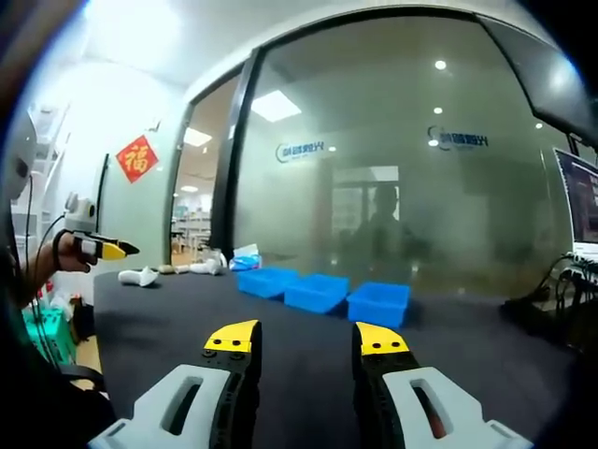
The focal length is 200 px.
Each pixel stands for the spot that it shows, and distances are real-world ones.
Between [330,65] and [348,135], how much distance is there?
0.46 metres

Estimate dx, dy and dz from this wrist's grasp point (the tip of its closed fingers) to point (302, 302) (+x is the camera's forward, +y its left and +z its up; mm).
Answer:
(303, 26, -109)

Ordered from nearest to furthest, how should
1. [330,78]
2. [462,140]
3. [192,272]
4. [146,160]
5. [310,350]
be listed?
1. [310,350]
2. [462,140]
3. [192,272]
4. [330,78]
5. [146,160]

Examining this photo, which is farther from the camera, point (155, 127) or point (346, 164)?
point (155, 127)

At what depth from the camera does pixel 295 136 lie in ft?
2.67

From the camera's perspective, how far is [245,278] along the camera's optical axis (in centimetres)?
51.1

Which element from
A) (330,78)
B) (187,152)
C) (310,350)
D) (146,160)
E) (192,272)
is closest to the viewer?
(310,350)

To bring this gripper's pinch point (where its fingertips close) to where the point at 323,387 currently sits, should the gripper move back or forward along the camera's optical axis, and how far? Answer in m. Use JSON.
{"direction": "forward", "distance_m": 0.047}

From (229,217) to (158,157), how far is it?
114.6cm

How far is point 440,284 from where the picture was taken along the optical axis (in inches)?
20.38

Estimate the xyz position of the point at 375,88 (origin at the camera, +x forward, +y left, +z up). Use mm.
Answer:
(628, -273, 585)

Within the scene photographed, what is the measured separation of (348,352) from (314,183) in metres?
0.63

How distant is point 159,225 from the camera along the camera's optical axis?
1.39 meters

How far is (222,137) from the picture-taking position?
101.1 cm

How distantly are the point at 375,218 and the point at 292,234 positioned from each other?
335 mm

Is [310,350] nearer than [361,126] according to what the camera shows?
Yes

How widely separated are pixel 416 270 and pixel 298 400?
548 millimetres

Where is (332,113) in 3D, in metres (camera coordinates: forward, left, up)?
(0.727, -0.099, 0.492)

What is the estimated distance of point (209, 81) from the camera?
1277 millimetres

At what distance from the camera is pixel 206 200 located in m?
1.29

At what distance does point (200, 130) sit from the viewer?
1.38 meters

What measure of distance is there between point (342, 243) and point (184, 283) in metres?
0.55

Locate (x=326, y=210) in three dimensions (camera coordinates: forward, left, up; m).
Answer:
(0.731, -0.066, 0.072)

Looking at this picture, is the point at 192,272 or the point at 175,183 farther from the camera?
the point at 175,183

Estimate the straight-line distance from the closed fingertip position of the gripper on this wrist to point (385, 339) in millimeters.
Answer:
55

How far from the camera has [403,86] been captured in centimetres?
56.8

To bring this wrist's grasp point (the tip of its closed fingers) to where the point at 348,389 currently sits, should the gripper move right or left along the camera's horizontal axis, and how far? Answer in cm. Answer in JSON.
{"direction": "right", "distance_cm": 3.4}
